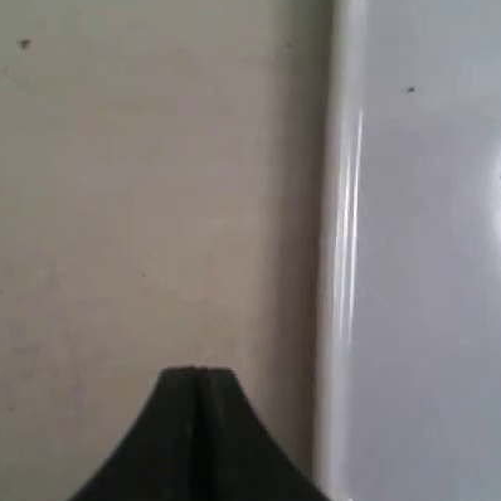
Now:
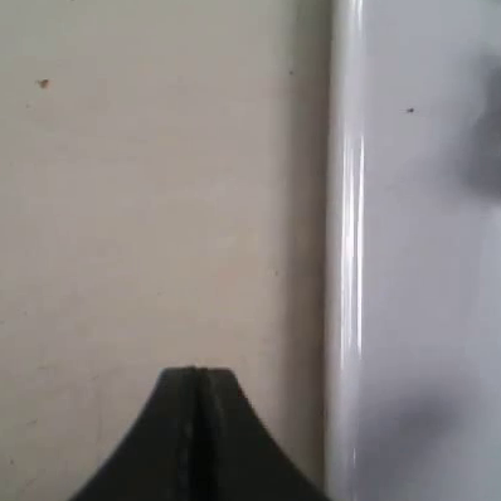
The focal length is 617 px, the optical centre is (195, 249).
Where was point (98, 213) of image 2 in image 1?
[82, 187]
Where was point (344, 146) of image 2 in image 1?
[341, 126]
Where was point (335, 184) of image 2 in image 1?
[331, 165]
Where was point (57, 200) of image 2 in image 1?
[38, 172]
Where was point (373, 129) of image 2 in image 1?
[371, 109]
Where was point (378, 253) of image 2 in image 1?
[372, 239]
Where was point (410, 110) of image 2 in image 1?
[411, 89]
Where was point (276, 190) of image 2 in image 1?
[270, 170]
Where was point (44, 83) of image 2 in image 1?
[25, 43]
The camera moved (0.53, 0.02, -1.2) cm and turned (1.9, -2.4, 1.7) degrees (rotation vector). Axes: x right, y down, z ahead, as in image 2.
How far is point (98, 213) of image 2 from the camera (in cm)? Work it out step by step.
Match in image 1: (82, 187)
Lens distortion: small
Corrected for the turn = (82, 187) rotated by (-1.9, 2.4, -1.7) degrees = (107, 211)
Parallax in x = 107 − 98 = 9 px, too small to triangulate
Depth by eye ≈ 22.3 cm
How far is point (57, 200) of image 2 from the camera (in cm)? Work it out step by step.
Match in image 1: (38, 172)
Lens distortion: small
Corrected for the turn = (38, 172) rotated by (-1.9, 2.4, -1.7) degrees = (64, 198)
Parallax in x = 64 − 57 = 7 px, too small to triangulate
Depth by eye ≈ 22.0 cm
